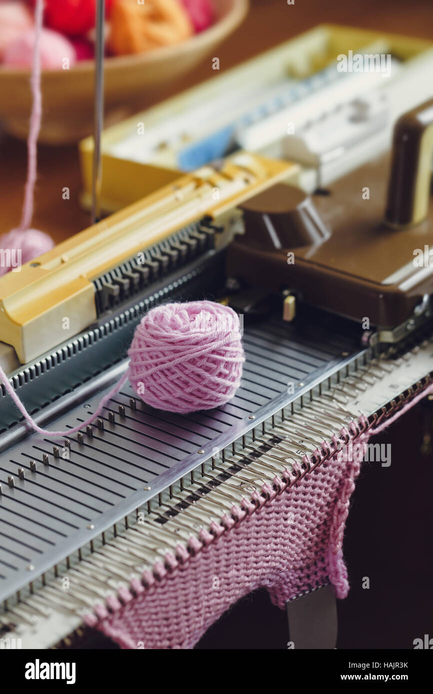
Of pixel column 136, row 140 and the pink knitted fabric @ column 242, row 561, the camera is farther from pixel column 136, row 140.
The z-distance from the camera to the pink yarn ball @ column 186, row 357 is 552 millimetres.
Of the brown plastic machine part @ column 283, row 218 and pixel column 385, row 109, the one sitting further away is pixel column 385, row 109.
